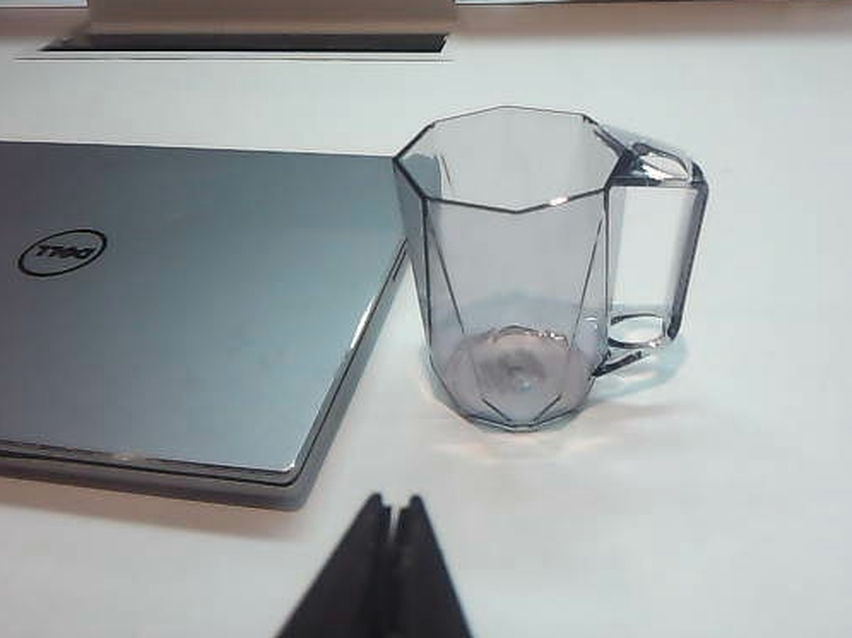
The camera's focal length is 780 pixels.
The distance separating the laptop from the fingertips is 10.5 inches.
